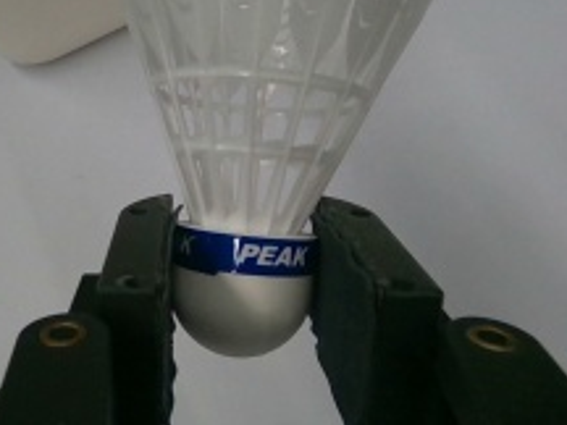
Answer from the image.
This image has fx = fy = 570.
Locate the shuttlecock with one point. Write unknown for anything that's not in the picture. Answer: [274, 43]
